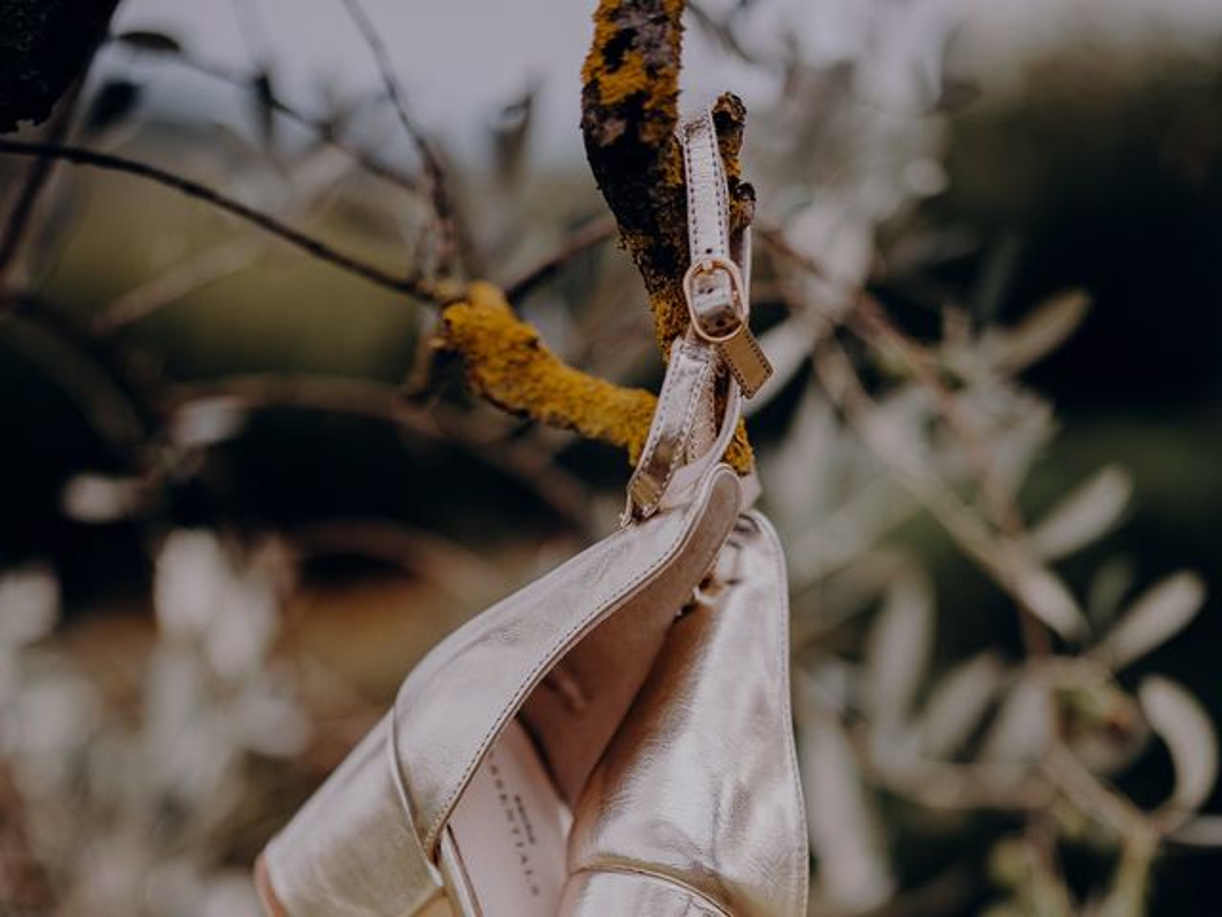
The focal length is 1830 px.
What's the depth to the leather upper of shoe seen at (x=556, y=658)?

approx. 17.8 in

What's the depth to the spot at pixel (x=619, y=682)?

approx. 20.2 in

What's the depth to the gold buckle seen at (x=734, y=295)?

approx. 17.1 in

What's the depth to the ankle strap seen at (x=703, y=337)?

approx. 17.3 in

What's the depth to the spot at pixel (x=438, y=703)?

approx. 18.6 in

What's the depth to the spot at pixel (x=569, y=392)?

approx. 20.6 in

